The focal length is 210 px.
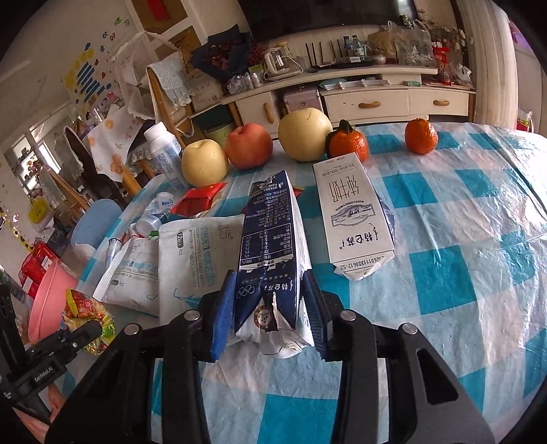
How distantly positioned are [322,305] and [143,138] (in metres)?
1.612

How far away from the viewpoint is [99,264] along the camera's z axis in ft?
0.993

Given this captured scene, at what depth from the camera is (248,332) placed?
0.098 metres

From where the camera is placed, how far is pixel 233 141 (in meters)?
0.304

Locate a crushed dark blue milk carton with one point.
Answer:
(270, 239)

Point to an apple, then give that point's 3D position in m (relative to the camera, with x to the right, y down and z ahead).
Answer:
[250, 145], at (-0.031, -0.117, 0.301)

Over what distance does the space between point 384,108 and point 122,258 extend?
1416 millimetres

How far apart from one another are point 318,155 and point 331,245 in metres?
0.164

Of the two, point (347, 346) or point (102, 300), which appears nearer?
point (347, 346)

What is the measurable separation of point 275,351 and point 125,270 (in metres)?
0.179

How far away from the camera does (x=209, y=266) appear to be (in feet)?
0.562

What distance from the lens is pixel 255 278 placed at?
11.1cm

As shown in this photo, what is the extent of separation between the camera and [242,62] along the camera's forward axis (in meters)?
1.088

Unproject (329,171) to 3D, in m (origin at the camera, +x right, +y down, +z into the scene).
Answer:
(0.064, -0.056, 0.216)

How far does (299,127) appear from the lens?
25.7 centimetres

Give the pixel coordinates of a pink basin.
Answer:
(48, 300)

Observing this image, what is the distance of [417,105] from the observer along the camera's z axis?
92.4 centimetres

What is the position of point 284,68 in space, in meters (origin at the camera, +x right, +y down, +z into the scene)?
(0.089, -0.967, 1.046)

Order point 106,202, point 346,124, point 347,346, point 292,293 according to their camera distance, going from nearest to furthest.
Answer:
point 347,346, point 292,293, point 346,124, point 106,202

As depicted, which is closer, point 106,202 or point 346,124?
point 346,124
